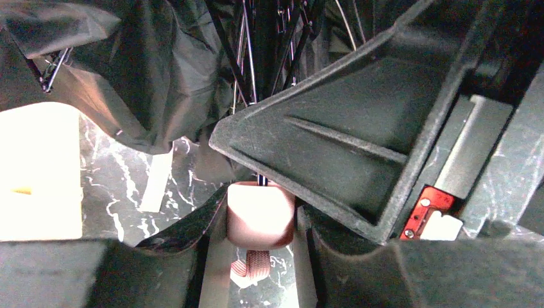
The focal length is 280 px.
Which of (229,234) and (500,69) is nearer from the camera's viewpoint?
(500,69)

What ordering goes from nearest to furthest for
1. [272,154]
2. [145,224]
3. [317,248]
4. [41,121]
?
[317,248] < [272,154] < [145,224] < [41,121]

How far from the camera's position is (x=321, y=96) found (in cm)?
10.1

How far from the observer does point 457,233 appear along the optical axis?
0.066 meters

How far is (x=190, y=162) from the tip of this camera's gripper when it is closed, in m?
0.335

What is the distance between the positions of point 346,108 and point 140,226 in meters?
0.420

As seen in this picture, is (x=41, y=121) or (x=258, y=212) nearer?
(x=258, y=212)

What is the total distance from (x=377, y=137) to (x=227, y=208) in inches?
2.52

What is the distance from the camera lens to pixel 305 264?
0.080 metres

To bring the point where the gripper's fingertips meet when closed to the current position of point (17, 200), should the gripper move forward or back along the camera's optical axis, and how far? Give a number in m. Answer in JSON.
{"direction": "forward", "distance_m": 0.202}

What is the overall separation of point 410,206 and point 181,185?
41.5cm

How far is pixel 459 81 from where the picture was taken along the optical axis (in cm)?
7.3

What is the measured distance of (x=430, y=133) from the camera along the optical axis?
7.2 centimetres

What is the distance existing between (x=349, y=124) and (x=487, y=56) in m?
0.039

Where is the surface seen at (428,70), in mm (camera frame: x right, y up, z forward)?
(49, 26, 83)

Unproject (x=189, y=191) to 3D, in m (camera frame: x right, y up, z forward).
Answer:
(-0.124, -0.056, 0.442)

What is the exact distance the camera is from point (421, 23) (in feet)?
0.263

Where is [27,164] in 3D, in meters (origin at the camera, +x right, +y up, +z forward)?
(-0.357, -0.012, 0.407)

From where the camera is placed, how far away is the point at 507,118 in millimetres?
68

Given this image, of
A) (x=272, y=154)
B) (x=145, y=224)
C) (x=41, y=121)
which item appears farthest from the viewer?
(x=41, y=121)

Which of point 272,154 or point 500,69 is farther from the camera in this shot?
point 272,154

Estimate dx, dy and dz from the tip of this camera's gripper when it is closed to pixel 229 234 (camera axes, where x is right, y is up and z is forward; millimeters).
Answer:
(-12, -12, -42)

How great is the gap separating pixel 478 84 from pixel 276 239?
0.085m

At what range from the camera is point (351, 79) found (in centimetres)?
9.7

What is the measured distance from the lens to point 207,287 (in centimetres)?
7.1

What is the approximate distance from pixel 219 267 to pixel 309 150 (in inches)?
1.91

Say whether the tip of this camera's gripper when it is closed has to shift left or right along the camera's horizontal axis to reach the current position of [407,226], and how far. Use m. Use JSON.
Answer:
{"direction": "right", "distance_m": 0.040}
